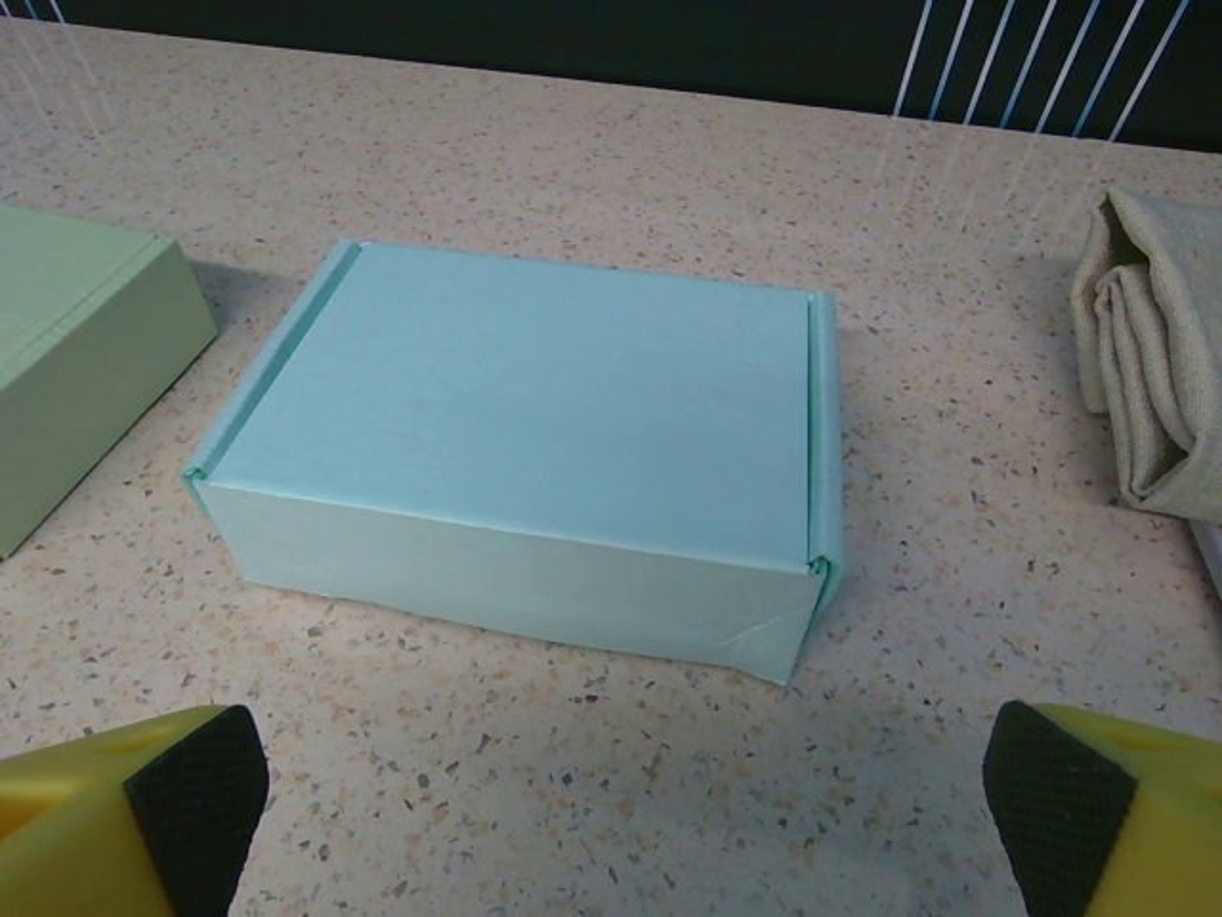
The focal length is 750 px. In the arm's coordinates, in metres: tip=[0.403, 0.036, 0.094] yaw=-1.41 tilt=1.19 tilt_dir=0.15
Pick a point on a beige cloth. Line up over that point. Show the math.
Beige cloth: at (1148, 285)
Where the gripper would land: (611, 900)
Gap right in the image ≈ 0.152 m
Gap up in the image ≈ 0.145 m
Image right, in the arm's axes = (cos(yaw), sin(yaw)) = (cos(-1.41), sin(-1.41)) = (0.160, -0.987)
Image up, in the arm's axes = (-sin(yaw), cos(yaw)) = (0.987, 0.160)
Move = gap right * image right + gap up * image up = 0.152 * (0.160, -0.987) + 0.145 * (0.987, 0.160) = (0.167, -0.127) m
Target = tip + move = (0.403, 0.036) + (0.167, -0.127) = (0.570, -0.091) m
Distance to move = sqrt(0.167^2 + (-0.127)^2) = 0.210 m
Lined up already (within 0.02 m)? 0.210 >= 0.02, so no
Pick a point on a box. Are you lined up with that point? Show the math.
Box: at (566, 453)
Where the gripper would land: (611, 900)
Gap right in the image ≈ -0.012 m
Gap up in the image ≈ 0.086 m
Image right, in the arm's axes = (cos(yaw), sin(yaw)) = (cos(-1.41), sin(-1.41)) = (0.160, -0.987)
Image up, in the arm's axes = (-sin(yaw), cos(yaw)) = (0.987, 0.160)
Move = gap right * image right + gap up * image up = -0.012 * (0.160, -0.987) + 0.086 * (0.987, 0.160) = (0.083, 0.026) m
Target = tip + move = (0.403, 0.036) + (0.083, 0.026) = (0.486, 0.062) m
Distance to move = sqrt(0.083^2 + 0.026^2) = 0.087 m
Lined up (within 0.02 m)? 0.087 >= 0.02, so no
